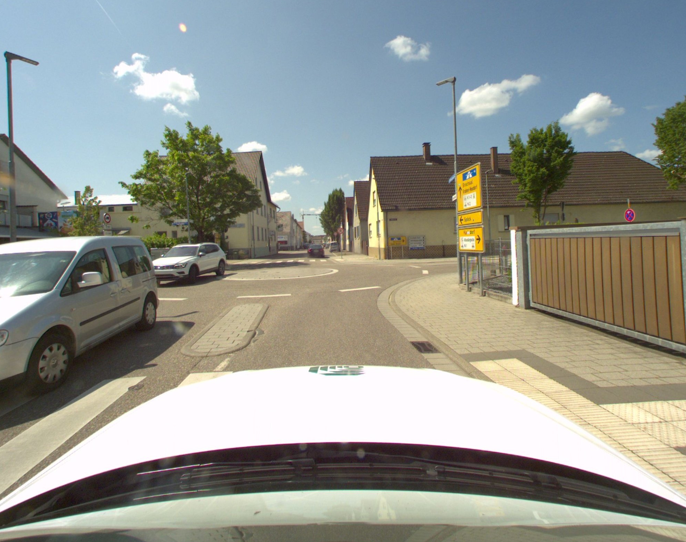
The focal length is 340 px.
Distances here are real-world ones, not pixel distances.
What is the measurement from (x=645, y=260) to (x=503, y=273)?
136 inches

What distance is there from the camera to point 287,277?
14252 millimetres

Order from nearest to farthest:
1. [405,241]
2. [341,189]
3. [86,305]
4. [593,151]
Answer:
[86,305], [405,241], [593,151], [341,189]

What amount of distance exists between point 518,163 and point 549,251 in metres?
22.6

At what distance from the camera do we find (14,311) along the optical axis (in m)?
3.51

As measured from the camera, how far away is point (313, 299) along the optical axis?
9.09 meters

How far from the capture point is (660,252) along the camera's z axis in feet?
14.0

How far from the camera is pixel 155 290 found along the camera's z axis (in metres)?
6.78

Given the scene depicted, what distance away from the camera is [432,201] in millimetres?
26460

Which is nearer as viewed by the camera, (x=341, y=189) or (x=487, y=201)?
(x=487, y=201)

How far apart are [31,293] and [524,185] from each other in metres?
28.0

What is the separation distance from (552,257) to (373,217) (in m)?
24.7

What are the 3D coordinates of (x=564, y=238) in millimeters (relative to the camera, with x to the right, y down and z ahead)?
(3806, -565, 5890)

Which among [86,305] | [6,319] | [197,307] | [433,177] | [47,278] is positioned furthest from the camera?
[433,177]

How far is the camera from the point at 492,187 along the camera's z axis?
27.8 metres

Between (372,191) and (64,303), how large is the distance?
28.1 m

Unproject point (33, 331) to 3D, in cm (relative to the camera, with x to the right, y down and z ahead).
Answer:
(-318, 61, 342)

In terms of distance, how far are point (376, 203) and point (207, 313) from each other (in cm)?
2317

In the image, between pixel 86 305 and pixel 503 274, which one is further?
pixel 503 274

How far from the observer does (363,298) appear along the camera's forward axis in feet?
29.5

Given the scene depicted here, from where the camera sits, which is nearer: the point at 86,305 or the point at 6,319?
the point at 6,319

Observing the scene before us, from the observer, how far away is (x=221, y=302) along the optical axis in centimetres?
898

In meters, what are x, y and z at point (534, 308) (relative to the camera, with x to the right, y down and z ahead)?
(3.87, 0.73, 7.04)
